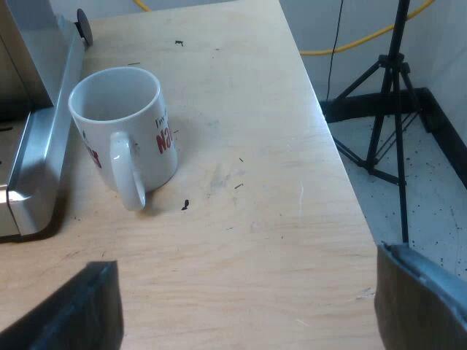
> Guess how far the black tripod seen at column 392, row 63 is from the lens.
The depth is 1.128 metres.
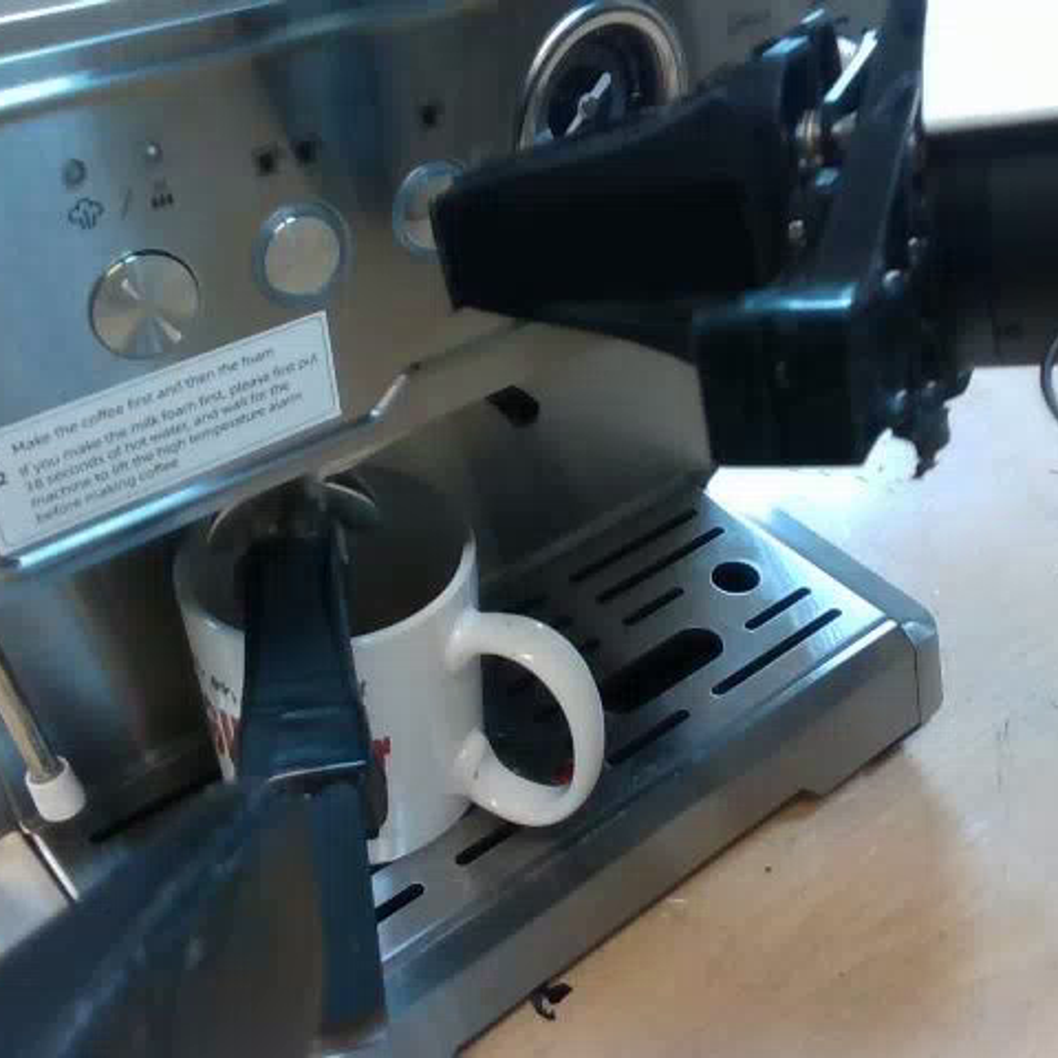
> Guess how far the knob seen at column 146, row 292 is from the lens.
The depth is 0.226 metres.
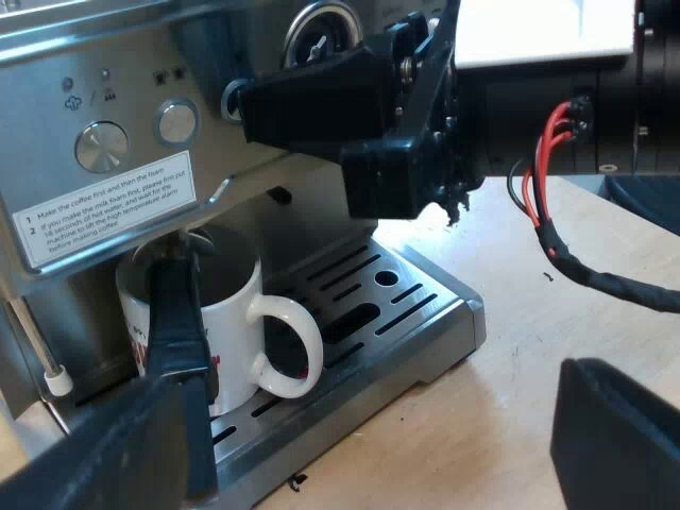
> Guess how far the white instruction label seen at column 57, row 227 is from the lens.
The depth is 0.232 metres.
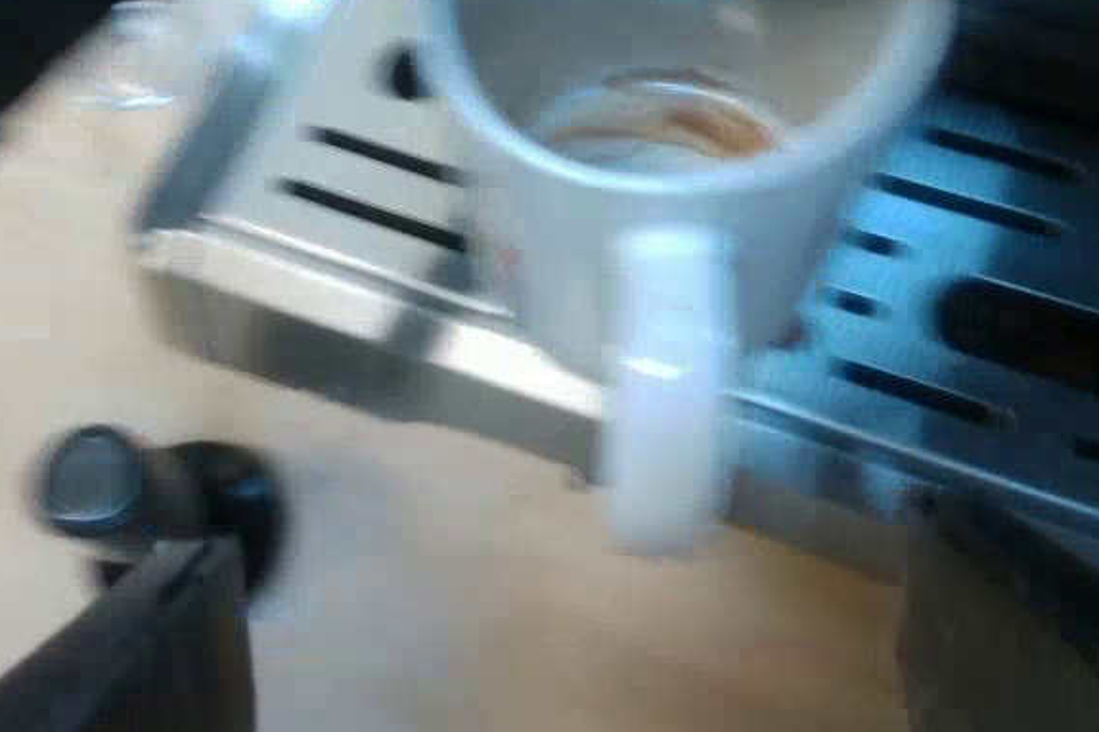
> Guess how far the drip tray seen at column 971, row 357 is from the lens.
The depth is 0.255 metres.
